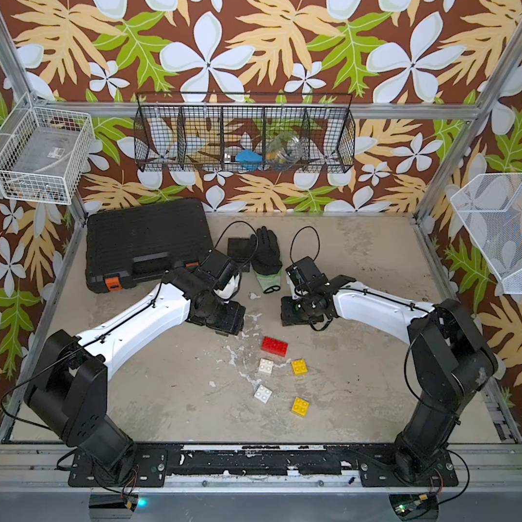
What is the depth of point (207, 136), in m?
0.993
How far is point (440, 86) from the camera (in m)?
0.913
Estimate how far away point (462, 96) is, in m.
0.935
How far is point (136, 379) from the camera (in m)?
0.881
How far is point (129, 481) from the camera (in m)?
0.734
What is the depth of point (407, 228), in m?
1.213
